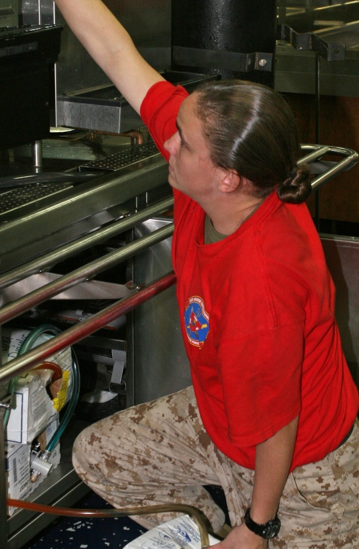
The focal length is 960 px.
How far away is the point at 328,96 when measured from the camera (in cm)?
428

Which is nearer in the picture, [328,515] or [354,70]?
[328,515]

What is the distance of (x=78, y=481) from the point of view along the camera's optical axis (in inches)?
92.4

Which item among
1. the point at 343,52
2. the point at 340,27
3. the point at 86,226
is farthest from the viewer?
the point at 340,27

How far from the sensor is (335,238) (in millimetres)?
2376

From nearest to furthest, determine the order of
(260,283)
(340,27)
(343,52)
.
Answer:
(260,283), (343,52), (340,27)

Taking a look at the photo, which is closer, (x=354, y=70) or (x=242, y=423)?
(x=242, y=423)

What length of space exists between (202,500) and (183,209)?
0.69 meters

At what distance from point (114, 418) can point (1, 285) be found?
0.46 meters

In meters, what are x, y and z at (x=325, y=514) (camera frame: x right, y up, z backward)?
(0.26, -0.43, -1.74)

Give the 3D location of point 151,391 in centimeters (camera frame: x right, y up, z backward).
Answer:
(-7, -30, -244)

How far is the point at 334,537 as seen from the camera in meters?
1.76

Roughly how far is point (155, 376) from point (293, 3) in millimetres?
2810

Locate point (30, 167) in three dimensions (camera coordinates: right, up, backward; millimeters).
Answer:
(-349, 250, -2220)

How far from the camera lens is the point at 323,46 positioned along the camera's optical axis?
375 cm

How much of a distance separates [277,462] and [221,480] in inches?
11.7

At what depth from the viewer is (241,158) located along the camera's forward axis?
5.07 feet

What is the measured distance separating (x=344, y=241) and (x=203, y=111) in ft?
2.98

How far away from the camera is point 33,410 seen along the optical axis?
6.78ft

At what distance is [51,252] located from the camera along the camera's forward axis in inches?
68.4

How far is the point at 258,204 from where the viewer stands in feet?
5.38

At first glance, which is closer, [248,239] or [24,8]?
[248,239]

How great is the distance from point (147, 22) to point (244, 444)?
67.1 inches
